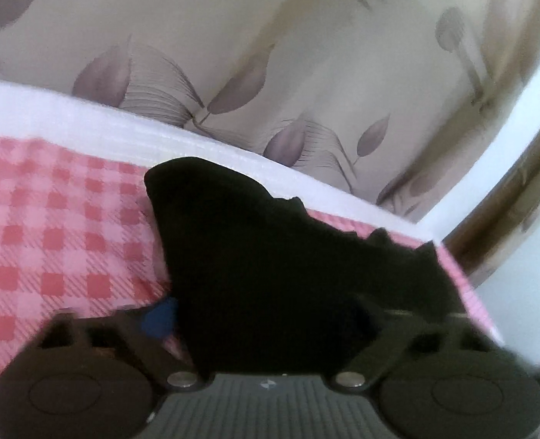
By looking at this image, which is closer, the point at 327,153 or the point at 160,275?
the point at 160,275

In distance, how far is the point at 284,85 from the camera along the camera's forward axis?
298 millimetres

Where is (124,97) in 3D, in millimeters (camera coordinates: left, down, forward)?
(149, -126, 249)

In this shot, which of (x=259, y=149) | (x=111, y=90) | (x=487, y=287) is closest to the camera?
(x=111, y=90)

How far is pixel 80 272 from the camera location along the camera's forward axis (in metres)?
0.12

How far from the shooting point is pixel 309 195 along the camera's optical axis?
368 mm

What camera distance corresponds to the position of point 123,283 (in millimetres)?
135

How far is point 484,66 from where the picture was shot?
0.37 m

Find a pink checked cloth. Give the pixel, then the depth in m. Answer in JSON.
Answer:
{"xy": [40, 241], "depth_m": 0.115}

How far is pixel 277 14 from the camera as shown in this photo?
0.23 meters

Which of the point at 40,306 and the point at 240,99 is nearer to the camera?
the point at 40,306

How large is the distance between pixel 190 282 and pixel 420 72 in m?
0.43

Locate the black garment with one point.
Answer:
(271, 264)

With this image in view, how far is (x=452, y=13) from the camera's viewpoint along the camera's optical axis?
27.5 cm

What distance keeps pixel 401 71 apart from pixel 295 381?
1.381 feet

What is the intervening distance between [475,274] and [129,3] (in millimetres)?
1682

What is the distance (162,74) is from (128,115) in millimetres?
54

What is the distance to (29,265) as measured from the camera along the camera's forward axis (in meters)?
0.10

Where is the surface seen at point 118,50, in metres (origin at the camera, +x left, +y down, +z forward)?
(0.143, -0.162, 0.210)
